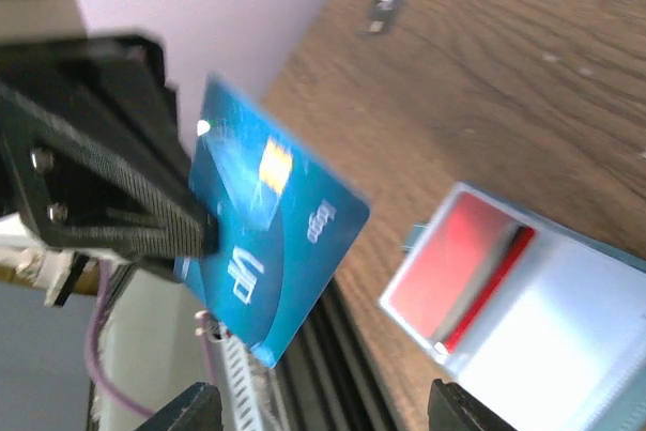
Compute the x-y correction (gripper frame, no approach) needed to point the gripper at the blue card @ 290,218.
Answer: left by 0.9 cm and up by 3.4 cm
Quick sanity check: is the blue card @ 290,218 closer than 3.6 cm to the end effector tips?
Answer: no
